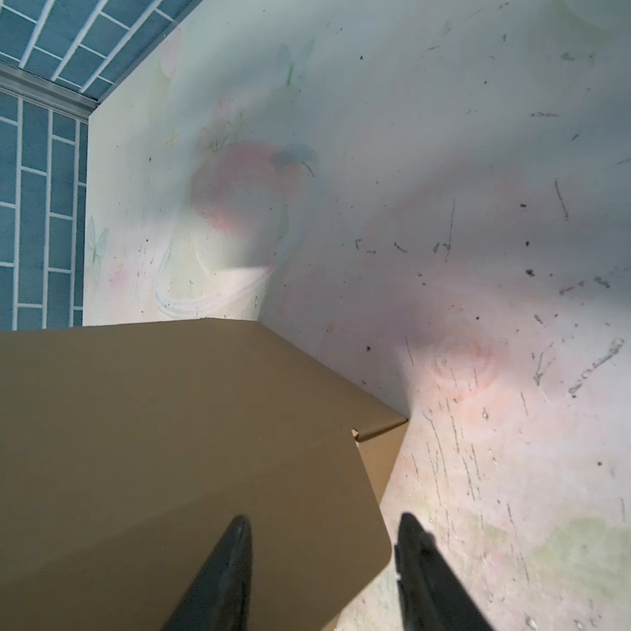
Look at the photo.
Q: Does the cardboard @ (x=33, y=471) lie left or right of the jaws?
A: Going by the photo, left.
